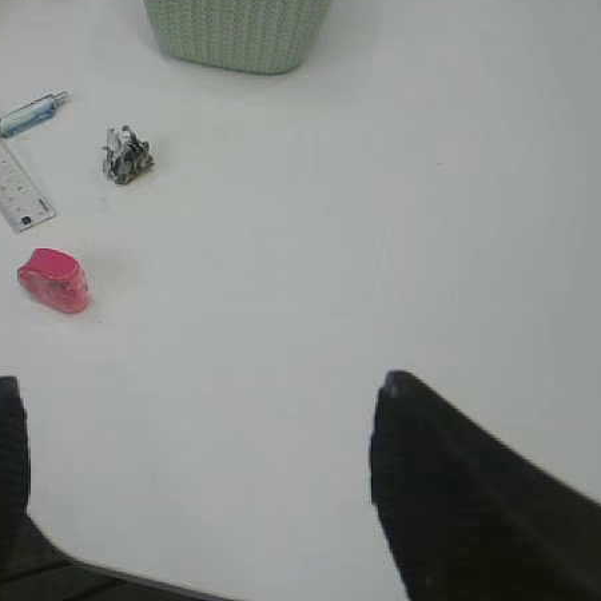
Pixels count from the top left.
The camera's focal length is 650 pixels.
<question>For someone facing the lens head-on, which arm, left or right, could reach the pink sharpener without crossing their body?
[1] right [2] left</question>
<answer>[1] right</answer>
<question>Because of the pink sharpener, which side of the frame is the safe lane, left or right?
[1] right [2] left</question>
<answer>[1] right</answer>
